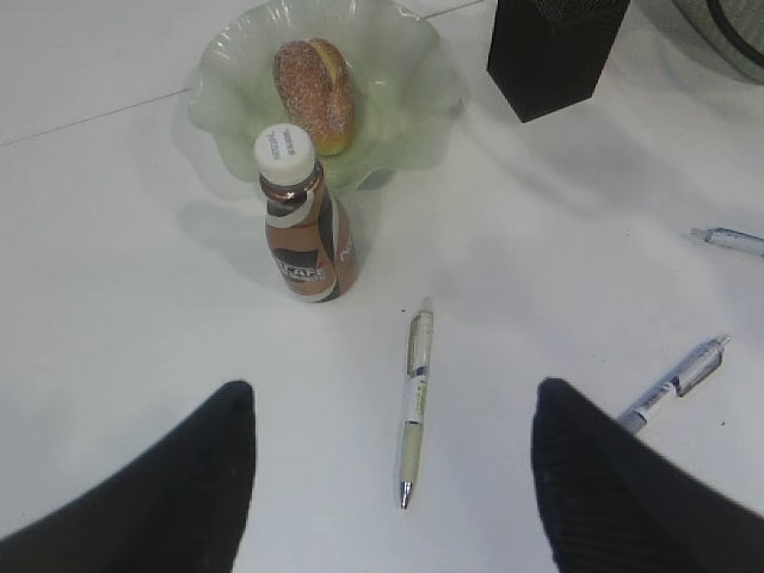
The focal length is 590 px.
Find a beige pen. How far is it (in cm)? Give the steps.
Pixel: (412, 402)
Opposite edges: (404, 509), (423, 303)
Apparent size = sqrt((423 - 404)^2 + (509 - 303)^2) = 207 px
Real size ≈ 14.6 cm
Depth = focal length * real size / apparent size = 590 * 14.6 / 207 = 41.6 cm
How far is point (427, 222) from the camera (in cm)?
48.2
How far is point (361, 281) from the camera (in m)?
0.460
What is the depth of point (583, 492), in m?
0.093
